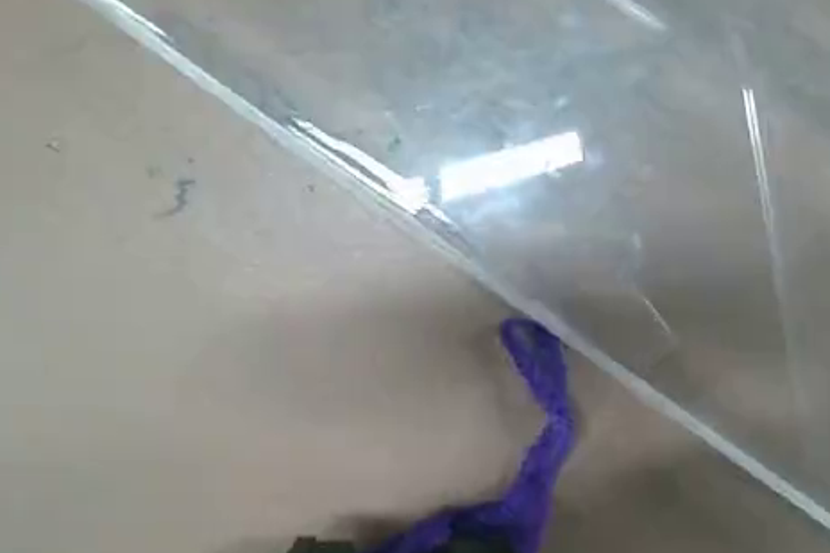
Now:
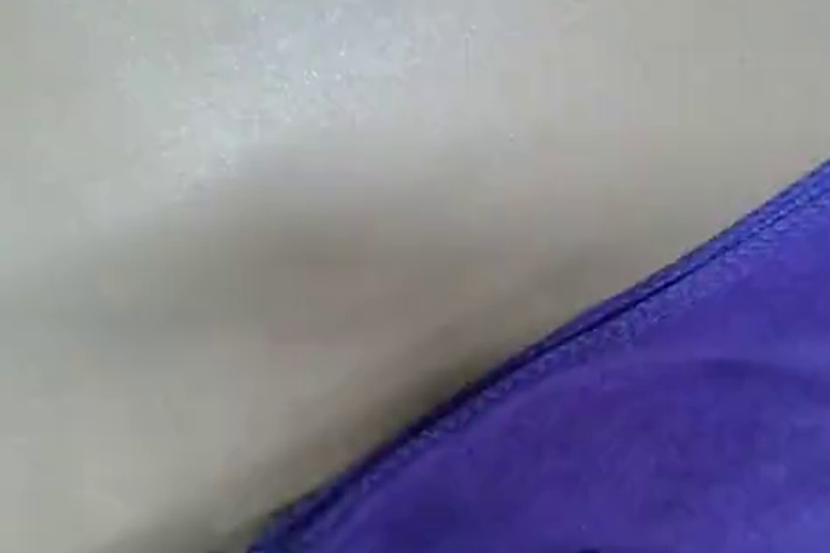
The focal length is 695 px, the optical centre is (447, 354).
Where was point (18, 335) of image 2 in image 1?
out of view
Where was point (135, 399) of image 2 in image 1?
out of view
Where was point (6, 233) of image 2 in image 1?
out of view
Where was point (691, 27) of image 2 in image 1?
[75, 500]
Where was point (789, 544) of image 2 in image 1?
out of view
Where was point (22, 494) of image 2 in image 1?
out of view
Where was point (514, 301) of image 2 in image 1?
out of view
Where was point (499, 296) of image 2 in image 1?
out of view
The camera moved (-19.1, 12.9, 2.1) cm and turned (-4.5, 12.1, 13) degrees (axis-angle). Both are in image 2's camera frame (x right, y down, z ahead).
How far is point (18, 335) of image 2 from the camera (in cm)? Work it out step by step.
In image 1: out of view, so can't triangulate
Depth ≈ 15.1 cm
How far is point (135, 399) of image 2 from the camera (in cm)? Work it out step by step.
In image 1: out of view, so can't triangulate
Depth ≈ 15.7 cm
